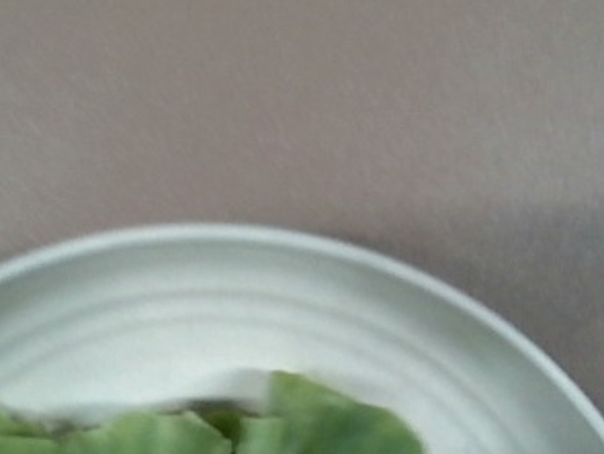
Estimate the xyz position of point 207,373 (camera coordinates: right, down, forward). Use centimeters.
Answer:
(-2.0, 3.2, 16.9)

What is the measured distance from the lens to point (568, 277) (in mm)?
182

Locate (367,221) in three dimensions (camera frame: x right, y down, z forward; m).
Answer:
(0.015, -0.001, 0.178)

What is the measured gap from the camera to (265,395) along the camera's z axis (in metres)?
0.171

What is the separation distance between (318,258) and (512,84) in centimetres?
6.5

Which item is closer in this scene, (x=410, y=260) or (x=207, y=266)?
(x=207, y=266)

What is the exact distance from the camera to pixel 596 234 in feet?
0.598

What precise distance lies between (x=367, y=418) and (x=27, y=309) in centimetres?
7.3

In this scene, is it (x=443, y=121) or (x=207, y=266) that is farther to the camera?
(x=443, y=121)

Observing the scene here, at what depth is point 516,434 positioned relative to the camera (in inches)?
6.59

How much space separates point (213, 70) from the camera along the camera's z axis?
177mm

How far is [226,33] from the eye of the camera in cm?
17.7

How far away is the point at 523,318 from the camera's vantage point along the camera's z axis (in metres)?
0.181

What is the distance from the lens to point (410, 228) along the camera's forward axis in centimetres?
17.9

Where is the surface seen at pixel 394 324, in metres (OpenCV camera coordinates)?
(0.019, 0.020, 0.164)

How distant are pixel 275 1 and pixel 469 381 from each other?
0.305ft

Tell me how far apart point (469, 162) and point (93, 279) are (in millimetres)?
86

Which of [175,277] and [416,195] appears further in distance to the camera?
[416,195]

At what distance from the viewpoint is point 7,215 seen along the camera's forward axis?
17.3cm

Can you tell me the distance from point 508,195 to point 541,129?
0.017m
